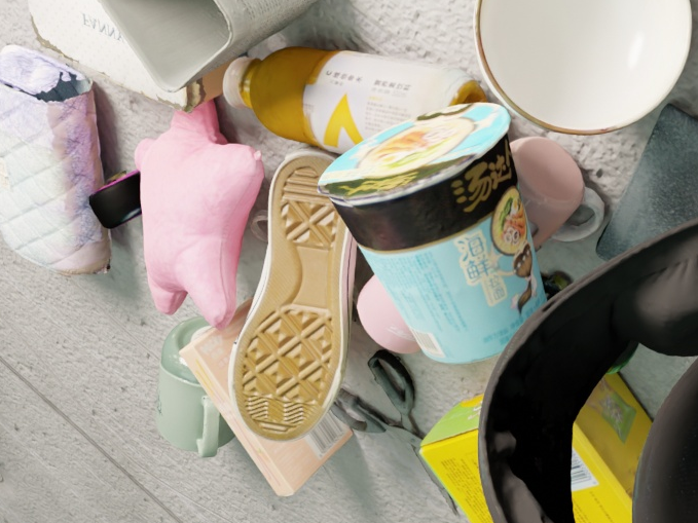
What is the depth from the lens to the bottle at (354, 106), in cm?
62.5
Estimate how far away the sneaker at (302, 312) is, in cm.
72.9
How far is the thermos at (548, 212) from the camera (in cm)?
63.8
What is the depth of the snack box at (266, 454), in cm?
82.7
